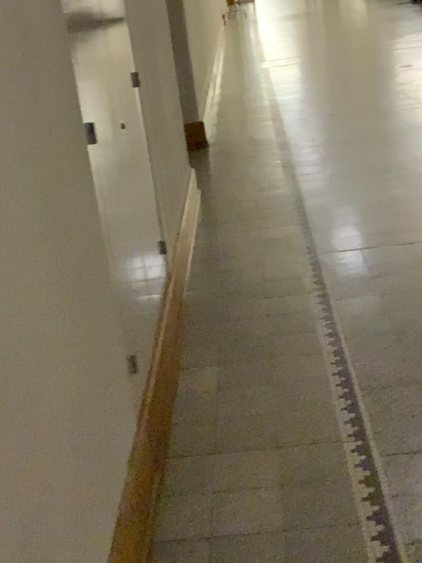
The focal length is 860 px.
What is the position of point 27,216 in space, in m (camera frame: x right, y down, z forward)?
(-0.36, -0.13, 1.70)

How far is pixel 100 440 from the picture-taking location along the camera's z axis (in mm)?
2120

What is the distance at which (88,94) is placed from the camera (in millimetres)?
2489

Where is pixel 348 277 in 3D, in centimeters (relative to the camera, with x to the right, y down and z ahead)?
(62, -2, 394)

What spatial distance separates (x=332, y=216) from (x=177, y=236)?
1.27 metres

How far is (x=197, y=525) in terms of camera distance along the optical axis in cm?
243

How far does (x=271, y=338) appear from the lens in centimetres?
349

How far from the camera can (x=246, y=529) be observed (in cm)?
240

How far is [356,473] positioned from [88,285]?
100 centimetres

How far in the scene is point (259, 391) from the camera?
3104 mm

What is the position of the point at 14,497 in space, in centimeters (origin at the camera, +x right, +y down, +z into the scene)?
(-32, 35, 146)

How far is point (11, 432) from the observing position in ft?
4.80

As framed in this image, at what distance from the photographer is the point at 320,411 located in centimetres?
292

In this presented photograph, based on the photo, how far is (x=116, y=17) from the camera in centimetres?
269
